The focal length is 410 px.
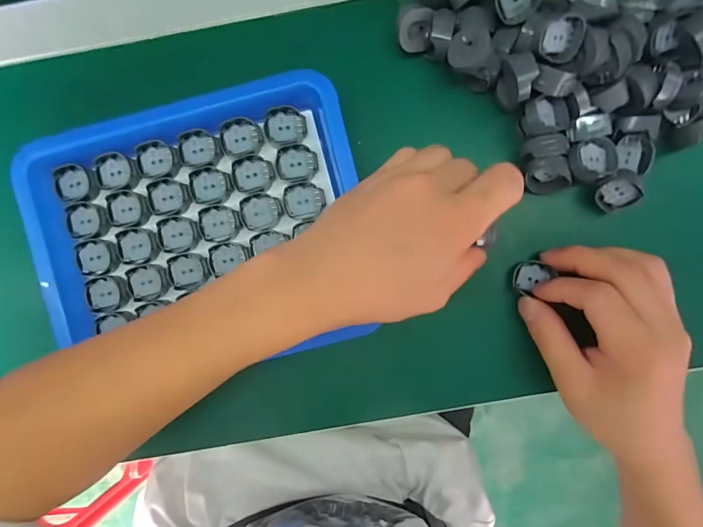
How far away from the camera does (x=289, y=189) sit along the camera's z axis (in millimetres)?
275

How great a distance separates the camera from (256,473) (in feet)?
1.160

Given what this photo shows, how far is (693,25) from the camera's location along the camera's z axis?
0.762 feet

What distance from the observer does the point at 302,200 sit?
276mm

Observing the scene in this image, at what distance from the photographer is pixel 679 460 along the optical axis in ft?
0.812

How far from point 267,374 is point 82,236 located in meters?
0.161

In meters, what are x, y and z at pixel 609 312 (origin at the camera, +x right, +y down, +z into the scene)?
(0.144, 0.028, 0.226)

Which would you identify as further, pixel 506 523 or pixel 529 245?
pixel 506 523

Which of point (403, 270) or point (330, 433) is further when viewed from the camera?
point (330, 433)

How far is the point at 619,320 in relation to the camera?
0.733ft

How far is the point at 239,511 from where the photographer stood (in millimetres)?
343

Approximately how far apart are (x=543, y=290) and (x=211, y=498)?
31.9 cm

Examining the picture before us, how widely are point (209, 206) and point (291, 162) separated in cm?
6.3

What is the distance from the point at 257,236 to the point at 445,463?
262 mm

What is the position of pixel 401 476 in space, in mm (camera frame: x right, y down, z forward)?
(44, 189, 359)

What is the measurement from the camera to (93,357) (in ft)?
0.671

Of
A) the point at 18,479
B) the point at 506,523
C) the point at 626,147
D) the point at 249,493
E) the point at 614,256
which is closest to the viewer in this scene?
the point at 18,479

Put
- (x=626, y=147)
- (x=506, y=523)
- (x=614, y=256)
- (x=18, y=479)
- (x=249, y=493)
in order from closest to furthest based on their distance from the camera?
(x=18, y=479) < (x=614, y=256) < (x=626, y=147) < (x=249, y=493) < (x=506, y=523)

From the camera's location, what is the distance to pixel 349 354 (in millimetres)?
328

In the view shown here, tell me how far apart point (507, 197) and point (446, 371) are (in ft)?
0.566

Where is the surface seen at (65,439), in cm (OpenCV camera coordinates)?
(-13.6, 8.4, 19.3)

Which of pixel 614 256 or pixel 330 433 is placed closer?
pixel 614 256

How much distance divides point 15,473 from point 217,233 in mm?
161
